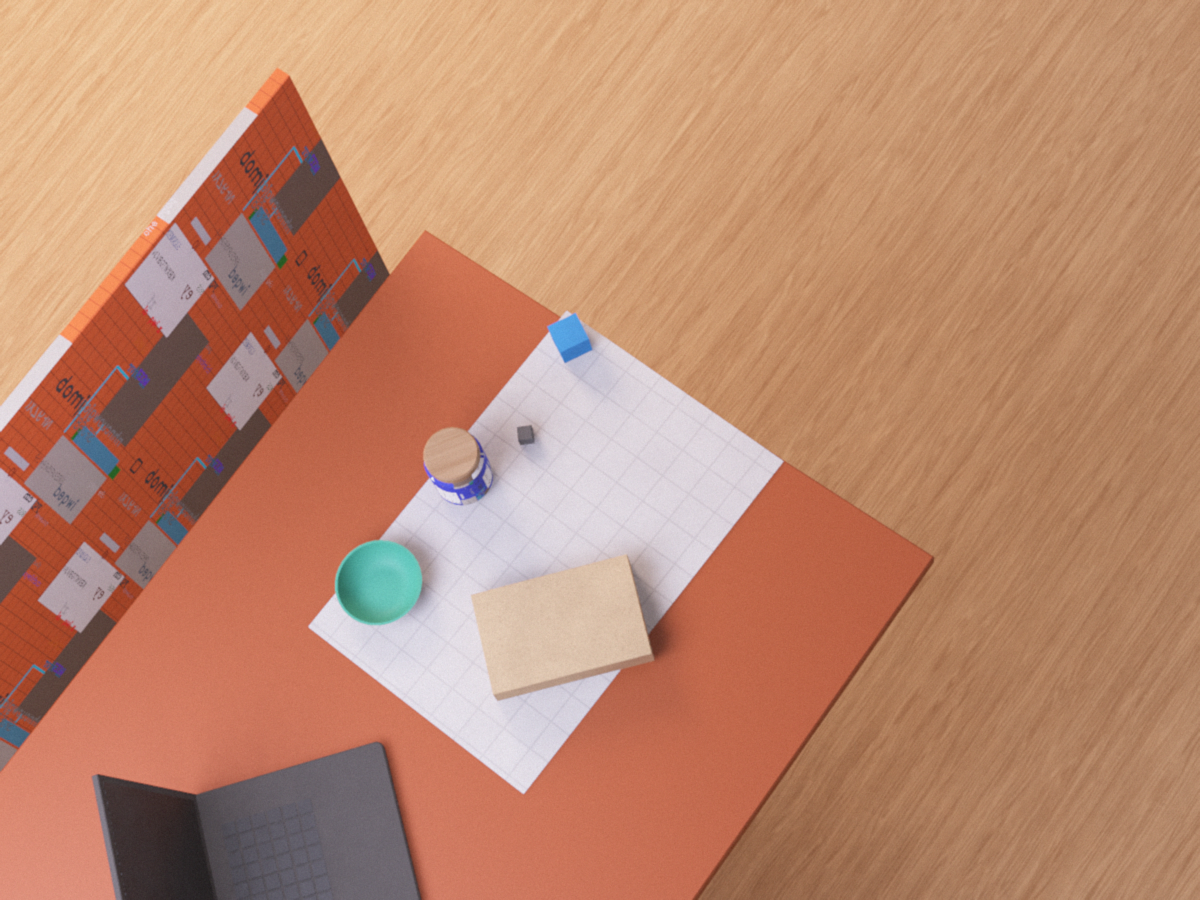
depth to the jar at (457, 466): 276cm.
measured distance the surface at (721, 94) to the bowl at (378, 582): 135cm.
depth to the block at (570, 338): 286cm.
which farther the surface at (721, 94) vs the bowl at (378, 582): The surface at (721, 94).
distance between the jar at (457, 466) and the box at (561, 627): 23cm.
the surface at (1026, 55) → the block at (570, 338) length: 130cm.
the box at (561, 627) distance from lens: 275cm.
